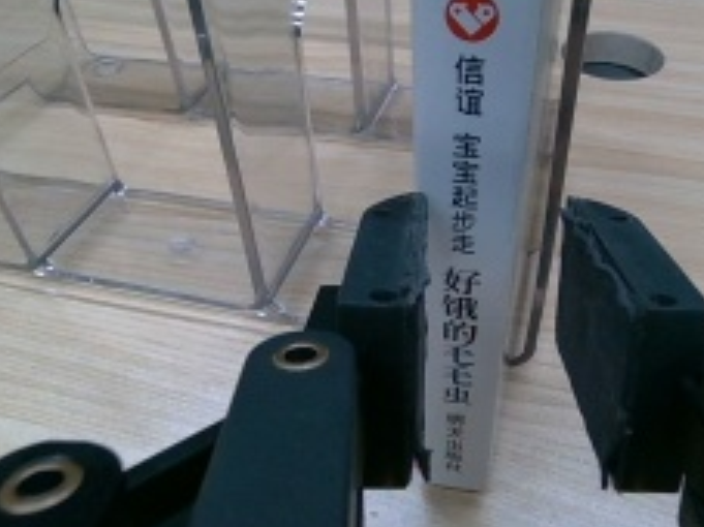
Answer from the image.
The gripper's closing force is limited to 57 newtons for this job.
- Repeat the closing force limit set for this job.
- 57 newtons
- How far from the camera would you say the white book near <482, 172> is? Reply in plain English.
- The white book near <482, 172> is at a depth of 9.1 cm.
- Tell me the distance from the viewpoint to the spot at pixel <590, 345>. Reply in plain English.
- The spot at pixel <590, 345> sits 8.5 cm from the camera.
- Along the viewing direction, how far away is the spot at pixel <32, 271>? Reply in plain English.
- The spot at pixel <32, 271> has a depth from the camera of 23.6 cm.
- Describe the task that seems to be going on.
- A gripper seems to be picking up a book from a clear stand or putting it there.
- quick q: the spot at pixel <75, 317> under 10 cm from the cam? (Y/N)
- N
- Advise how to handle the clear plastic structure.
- Gently, to avoid scratching or cracking it.
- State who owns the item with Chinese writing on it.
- The photo can't show who owns it, so I can't tell.
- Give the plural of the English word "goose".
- Geese
